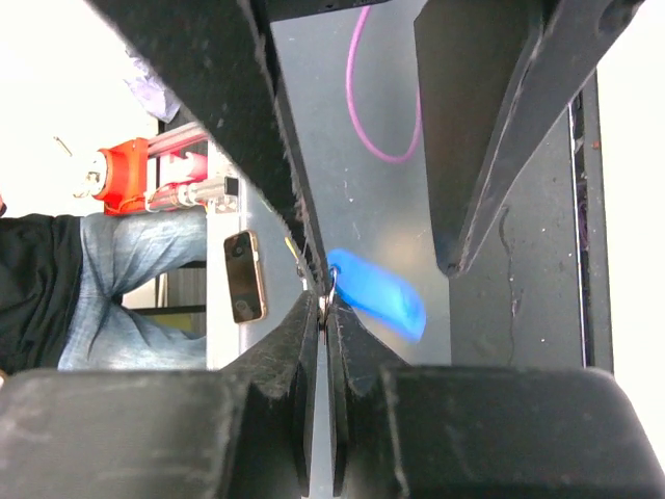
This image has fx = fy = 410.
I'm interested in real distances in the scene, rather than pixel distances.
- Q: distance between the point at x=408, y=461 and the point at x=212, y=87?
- 5.6 centimetres
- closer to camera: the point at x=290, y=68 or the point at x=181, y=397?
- The point at x=181, y=397
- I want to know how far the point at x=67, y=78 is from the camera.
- 195.8 centimetres
